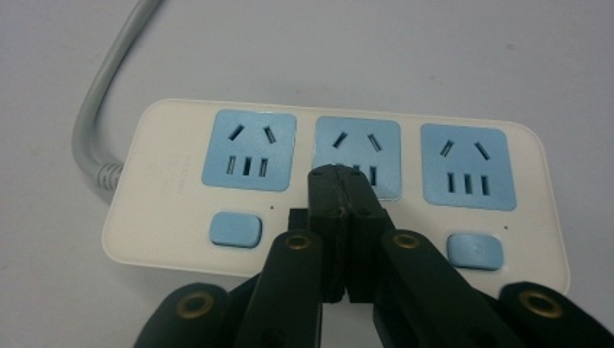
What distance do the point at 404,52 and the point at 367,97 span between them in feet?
0.127

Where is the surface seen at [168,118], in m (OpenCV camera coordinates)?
(-0.058, -0.023, 0.133)

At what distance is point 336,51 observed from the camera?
7.15 inches

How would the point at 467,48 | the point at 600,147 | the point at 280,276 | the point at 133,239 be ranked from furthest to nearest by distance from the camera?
the point at 467,48
the point at 600,147
the point at 133,239
the point at 280,276

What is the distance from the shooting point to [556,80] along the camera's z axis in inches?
6.75

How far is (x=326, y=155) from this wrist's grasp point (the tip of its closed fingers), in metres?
0.018

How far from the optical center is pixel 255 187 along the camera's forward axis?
0.119 m

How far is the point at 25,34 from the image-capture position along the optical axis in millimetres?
193

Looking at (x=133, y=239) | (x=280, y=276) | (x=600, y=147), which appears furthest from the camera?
(x=600, y=147)

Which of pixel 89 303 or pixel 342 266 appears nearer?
pixel 342 266

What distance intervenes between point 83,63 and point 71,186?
79mm

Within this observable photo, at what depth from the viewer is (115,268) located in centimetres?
13.8

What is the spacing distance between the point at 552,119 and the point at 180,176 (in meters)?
0.184

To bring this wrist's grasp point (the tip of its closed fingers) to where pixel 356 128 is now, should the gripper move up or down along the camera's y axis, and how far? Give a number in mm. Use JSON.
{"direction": "up", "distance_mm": 25}

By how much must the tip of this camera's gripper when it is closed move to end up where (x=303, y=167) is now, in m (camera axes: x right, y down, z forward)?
(-0.010, -0.009, 0.010)

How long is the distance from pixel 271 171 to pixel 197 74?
92 millimetres

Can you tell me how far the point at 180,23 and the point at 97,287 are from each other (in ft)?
0.502

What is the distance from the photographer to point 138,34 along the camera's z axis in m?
0.190

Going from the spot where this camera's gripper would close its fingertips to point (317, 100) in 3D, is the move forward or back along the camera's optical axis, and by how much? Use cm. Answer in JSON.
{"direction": "forward", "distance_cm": 5.7}

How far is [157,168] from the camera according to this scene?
0.407 feet

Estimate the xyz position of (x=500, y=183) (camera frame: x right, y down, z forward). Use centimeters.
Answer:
(7.4, 0.4, 11.9)

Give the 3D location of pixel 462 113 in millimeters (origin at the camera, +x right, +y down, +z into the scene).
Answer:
(82, -31, 165)

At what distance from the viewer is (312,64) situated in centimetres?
17.9

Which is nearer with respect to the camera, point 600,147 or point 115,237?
point 115,237

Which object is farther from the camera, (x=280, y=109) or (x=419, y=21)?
(x=419, y=21)

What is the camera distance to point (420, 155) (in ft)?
0.406

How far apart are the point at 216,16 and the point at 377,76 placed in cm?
10.6
